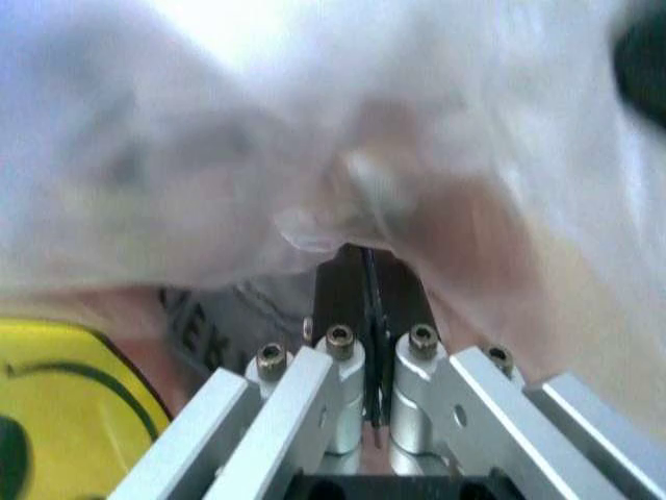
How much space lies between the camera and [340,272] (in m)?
0.117

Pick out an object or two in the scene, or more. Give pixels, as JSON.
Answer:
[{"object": "bag", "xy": [209, 156]}]
